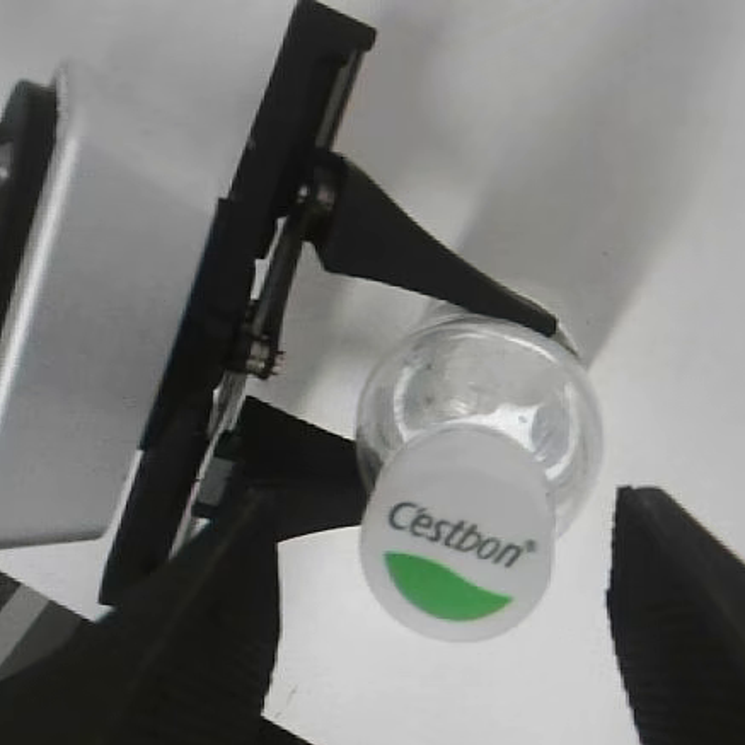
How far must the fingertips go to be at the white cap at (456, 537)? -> 19 mm.
